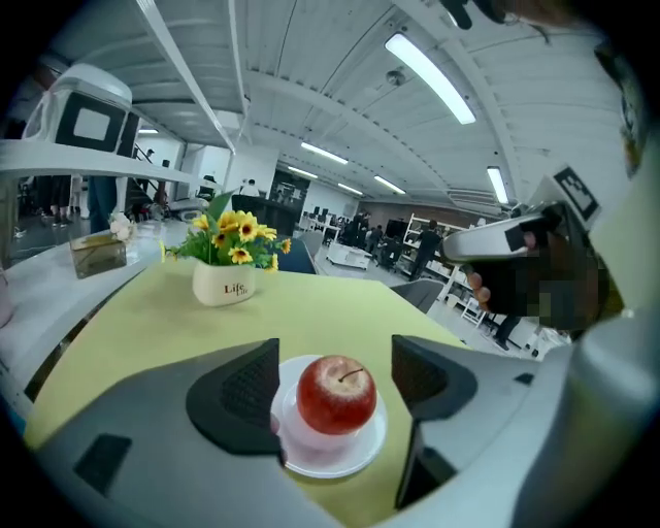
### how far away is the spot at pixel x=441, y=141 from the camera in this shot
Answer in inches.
Around 77 in.

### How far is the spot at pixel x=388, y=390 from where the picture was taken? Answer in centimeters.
Maybe 19 cm.

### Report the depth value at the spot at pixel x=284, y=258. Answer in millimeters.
731 mm, roughly.

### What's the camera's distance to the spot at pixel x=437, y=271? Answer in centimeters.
Its depth is about 374 cm.

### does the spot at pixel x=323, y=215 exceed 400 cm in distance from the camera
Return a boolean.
true

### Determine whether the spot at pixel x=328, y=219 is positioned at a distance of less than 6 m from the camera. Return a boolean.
true

